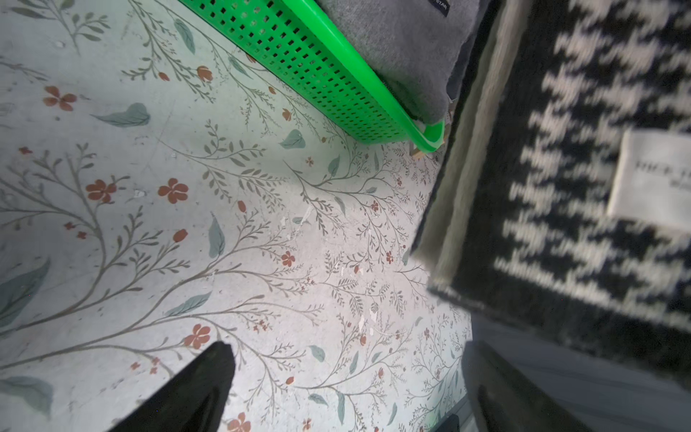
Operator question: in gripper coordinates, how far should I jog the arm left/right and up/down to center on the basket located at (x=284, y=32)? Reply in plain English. In the gripper frame, pointing the fingers straight at the basket located at (x=284, y=32) calls for a shift of 4.6 cm left and 12.0 cm up.
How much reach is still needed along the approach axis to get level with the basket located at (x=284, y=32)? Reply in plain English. The fingertips would draw even with the basket located at (x=284, y=32) after a forward move of 15.8 cm.
